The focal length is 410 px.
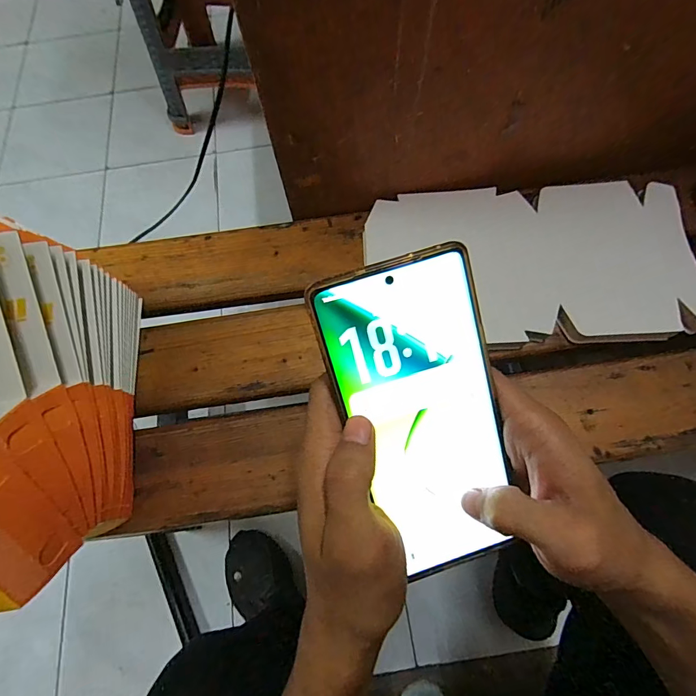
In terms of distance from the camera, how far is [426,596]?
71.3 cm

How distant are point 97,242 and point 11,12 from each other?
1.253m

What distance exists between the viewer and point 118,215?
1040 mm

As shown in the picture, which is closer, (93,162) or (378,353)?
(378,353)

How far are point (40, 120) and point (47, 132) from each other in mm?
74

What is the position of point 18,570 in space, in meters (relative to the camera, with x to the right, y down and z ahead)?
(-0.193, 0.130, 0.241)

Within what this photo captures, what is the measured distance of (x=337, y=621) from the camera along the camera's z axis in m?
0.176

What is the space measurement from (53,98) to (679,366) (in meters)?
1.745

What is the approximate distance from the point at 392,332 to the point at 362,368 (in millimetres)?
21

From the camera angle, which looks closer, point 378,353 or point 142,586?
point 378,353

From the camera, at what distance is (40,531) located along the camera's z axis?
254 mm

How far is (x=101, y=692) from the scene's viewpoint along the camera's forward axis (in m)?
0.695

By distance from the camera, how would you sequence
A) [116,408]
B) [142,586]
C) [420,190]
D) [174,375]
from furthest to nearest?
[142,586], [420,190], [174,375], [116,408]

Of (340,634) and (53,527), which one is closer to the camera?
(340,634)

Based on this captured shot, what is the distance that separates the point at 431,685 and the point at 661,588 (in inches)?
24.93

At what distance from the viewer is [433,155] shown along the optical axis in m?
0.406

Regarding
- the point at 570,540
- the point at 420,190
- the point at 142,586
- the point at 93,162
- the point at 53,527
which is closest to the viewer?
the point at 570,540

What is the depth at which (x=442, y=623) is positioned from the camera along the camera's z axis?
695 millimetres

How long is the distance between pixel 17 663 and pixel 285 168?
93.1 centimetres

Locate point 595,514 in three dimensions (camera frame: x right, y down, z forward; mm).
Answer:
(106, 71, 176)

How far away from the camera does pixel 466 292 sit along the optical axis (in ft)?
0.618

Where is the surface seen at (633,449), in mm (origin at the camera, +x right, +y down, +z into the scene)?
(247, 88, 356)

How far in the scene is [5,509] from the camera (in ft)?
0.772
